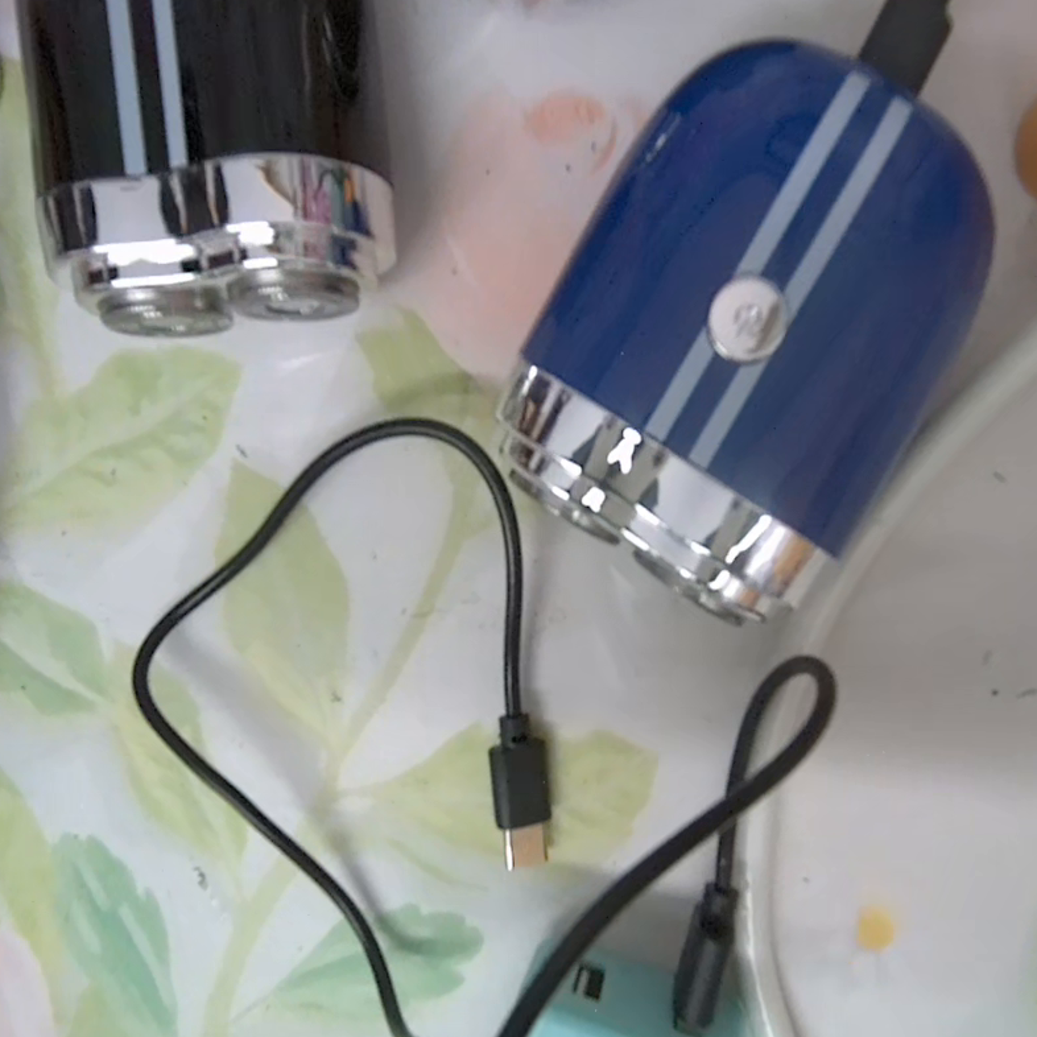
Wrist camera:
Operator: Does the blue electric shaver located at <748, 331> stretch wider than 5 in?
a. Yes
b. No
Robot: b.
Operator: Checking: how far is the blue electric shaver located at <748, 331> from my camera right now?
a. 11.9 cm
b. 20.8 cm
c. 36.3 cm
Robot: a.
